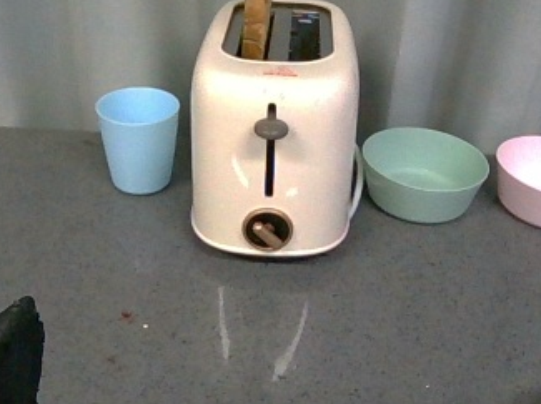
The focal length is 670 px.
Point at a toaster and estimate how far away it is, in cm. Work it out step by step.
Position in the image: (275, 115)
Edges: (192, 129), (355, 127)
Size in pixels = sqrt((355 - 192)^2 + (129 - 127)^2) = 163 px
Real size ≈ 12.3 cm
Distance from the camera = focal length * real size / size in pixels = 670 * 12.3 / 163 = 50.6 cm
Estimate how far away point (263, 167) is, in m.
0.495
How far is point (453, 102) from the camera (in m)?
0.734
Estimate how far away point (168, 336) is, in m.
0.483
